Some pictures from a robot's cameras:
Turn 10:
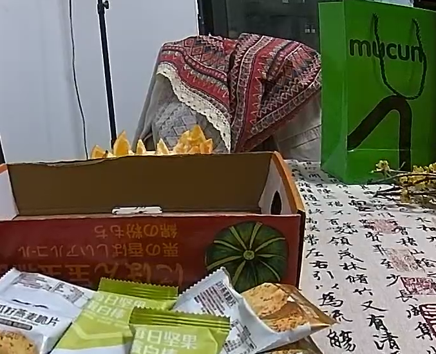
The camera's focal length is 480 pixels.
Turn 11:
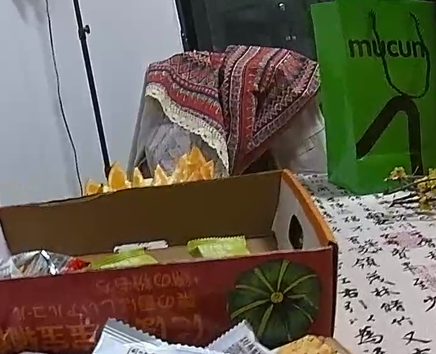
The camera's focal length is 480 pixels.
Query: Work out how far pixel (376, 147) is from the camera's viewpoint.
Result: The distance between the lens and pixel (376, 147) is 638 millimetres.
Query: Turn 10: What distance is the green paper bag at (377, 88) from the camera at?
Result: As far as I can tell, the green paper bag at (377, 88) is 662 millimetres from the camera.
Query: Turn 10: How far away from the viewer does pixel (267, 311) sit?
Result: Relative to the camera, pixel (267, 311) sits at a depth of 276 millimetres.
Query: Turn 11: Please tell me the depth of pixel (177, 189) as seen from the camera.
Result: Pixel (177, 189) has a depth from the camera of 497 millimetres.
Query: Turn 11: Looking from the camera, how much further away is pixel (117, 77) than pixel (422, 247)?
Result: Compared with pixel (422, 247), pixel (117, 77) is farther from the lens by 1455 millimetres.
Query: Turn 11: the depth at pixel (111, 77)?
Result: The depth of pixel (111, 77) is 1885 millimetres.
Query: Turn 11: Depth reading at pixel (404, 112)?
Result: The estimated depth of pixel (404, 112) from the camera is 635 millimetres.
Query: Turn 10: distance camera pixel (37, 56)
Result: The camera's distance to pixel (37, 56) comes out to 1765 millimetres.
